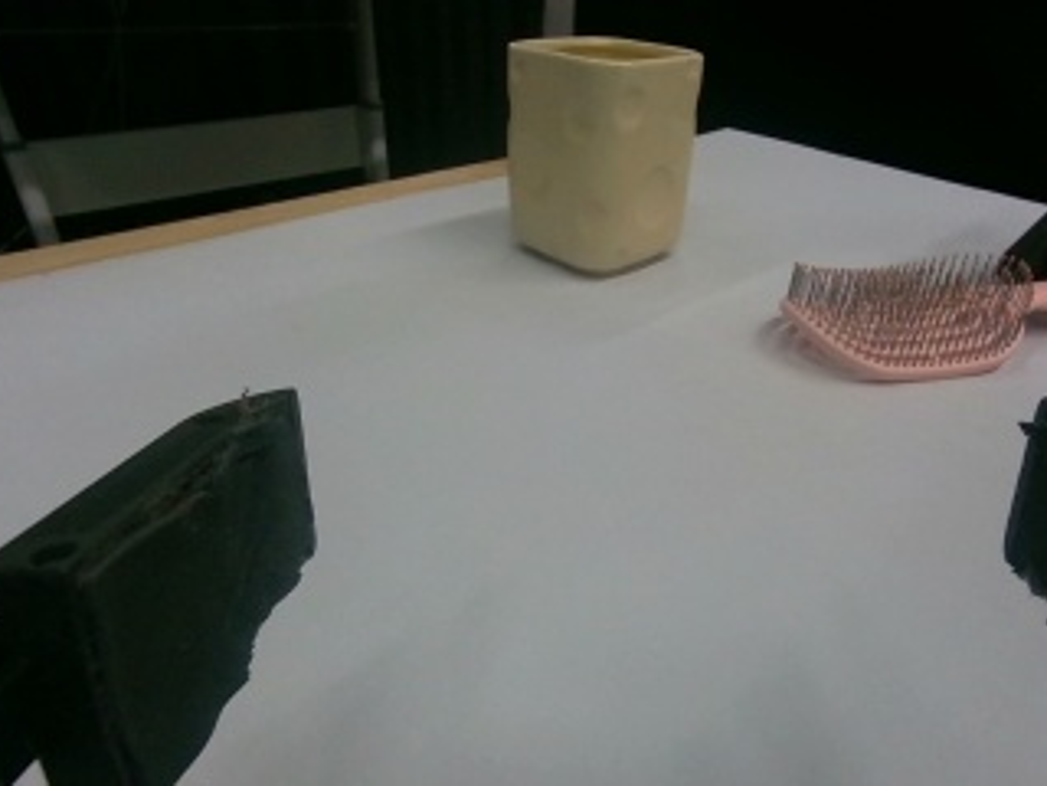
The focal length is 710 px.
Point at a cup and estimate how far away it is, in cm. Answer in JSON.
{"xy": [603, 90], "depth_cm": 33.4}
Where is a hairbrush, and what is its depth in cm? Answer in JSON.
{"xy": [917, 319], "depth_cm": 32.1}
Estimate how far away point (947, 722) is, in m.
0.17
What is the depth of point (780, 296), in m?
0.39
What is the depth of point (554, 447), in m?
0.26
